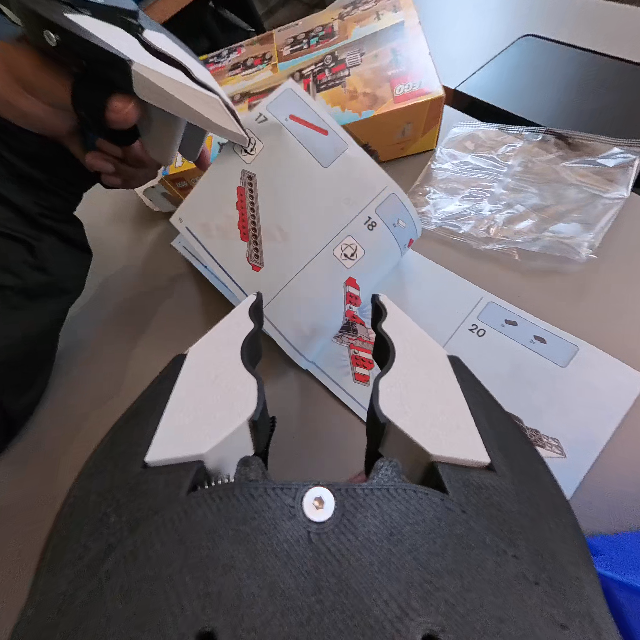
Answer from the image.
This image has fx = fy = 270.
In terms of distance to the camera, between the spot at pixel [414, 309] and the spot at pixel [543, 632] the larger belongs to the spot at pixel [414, 309].
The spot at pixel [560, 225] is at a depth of 19.0 cm.
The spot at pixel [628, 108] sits 21.5 cm from the camera.
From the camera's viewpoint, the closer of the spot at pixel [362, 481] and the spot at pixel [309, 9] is the spot at pixel [362, 481].
